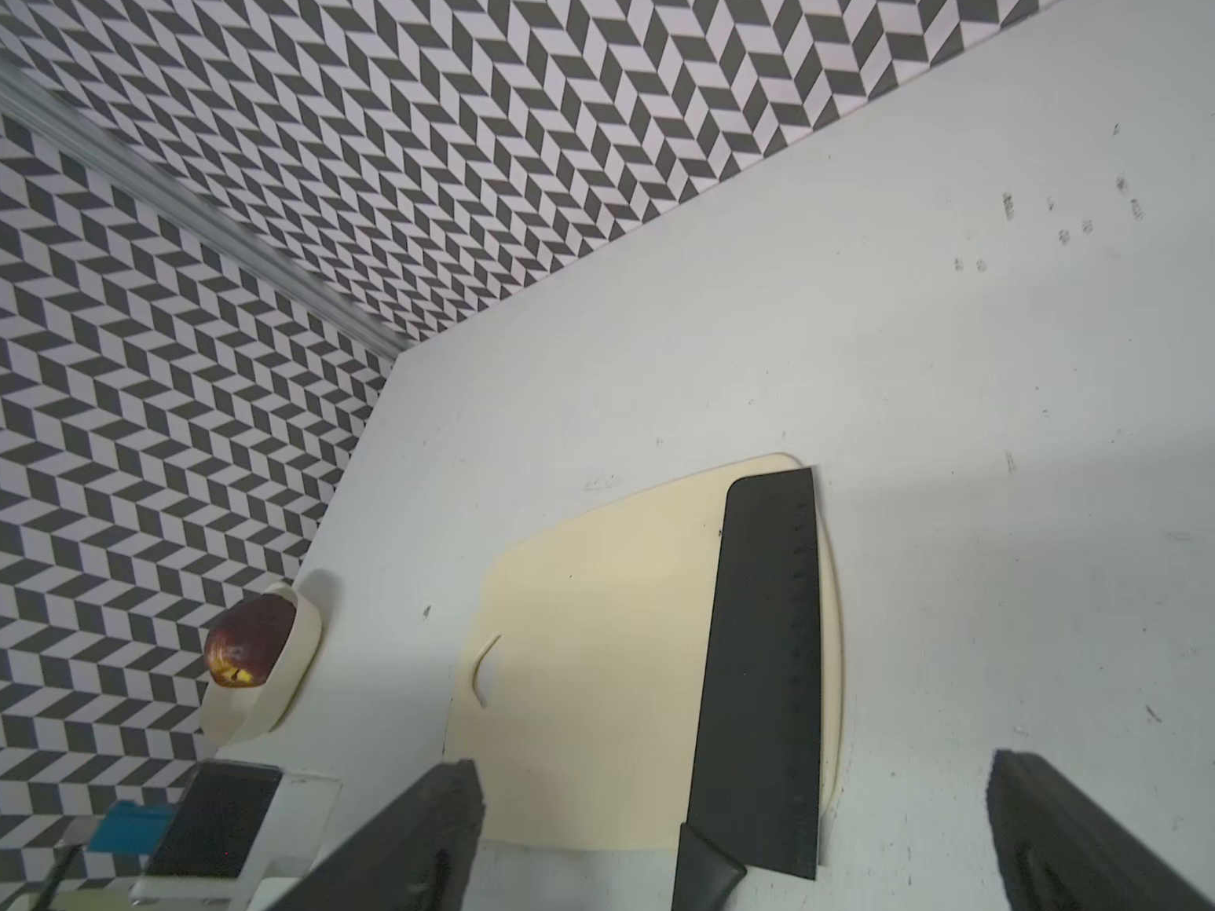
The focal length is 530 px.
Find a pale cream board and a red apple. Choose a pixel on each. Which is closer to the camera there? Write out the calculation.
Pale cream board: at (595, 610), depth ≈ 33.0 cm
Red apple: at (244, 640), depth ≈ 51.5 cm
Depths: 33.0 < 51.5
Answer: pale cream board
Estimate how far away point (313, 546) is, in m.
0.63
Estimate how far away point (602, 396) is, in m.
0.44
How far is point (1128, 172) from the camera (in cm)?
27.0
